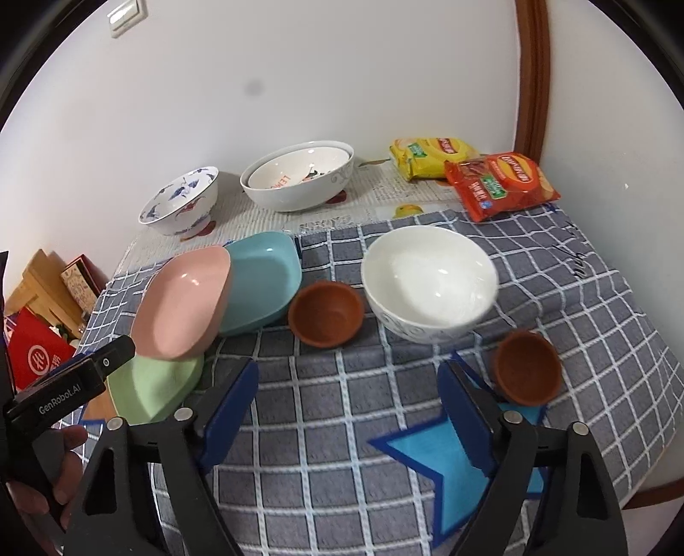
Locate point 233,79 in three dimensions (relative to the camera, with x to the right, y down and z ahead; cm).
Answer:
(-21.3, -39.8, 33.9)

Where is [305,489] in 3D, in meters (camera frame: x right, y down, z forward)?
(-0.034, 0.160, 0.167)

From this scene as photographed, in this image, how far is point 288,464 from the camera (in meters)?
0.183

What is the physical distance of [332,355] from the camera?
230mm

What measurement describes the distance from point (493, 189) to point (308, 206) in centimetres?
27.9

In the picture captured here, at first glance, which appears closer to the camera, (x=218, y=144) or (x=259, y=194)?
(x=259, y=194)

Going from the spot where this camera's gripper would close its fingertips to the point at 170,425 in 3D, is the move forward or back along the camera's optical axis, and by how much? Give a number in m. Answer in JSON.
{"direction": "back", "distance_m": 0.069}

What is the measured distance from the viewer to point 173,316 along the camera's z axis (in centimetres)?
27.0

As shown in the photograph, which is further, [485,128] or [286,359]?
[485,128]

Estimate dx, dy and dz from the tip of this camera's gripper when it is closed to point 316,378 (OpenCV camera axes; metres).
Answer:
(-0.029, 0.041, 0.097)

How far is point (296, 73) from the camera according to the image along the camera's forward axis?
0.357m

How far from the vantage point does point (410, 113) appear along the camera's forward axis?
1.452 feet

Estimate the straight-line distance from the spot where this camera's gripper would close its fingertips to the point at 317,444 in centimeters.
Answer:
11.4

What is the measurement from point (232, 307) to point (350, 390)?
17.5 centimetres

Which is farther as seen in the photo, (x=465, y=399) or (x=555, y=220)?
(x=555, y=220)

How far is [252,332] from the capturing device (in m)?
0.274

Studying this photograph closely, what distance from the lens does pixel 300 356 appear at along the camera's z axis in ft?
0.761

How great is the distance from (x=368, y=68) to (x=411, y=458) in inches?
23.07

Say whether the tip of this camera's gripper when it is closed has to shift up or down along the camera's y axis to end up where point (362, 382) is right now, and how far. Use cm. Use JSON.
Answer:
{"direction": "down", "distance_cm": 4.3}

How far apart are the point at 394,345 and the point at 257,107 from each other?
484 millimetres

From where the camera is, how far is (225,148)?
0.440 m

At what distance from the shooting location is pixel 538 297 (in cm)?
23.3

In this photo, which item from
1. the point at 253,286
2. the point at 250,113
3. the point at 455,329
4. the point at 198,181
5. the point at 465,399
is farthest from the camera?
the point at 198,181

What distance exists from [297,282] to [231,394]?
201mm

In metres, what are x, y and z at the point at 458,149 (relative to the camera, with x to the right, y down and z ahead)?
(0.210, -0.270, 0.415)

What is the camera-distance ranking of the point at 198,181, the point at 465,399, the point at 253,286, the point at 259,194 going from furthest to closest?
1. the point at 198,181
2. the point at 259,194
3. the point at 253,286
4. the point at 465,399

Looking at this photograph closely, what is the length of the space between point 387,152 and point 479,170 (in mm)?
237
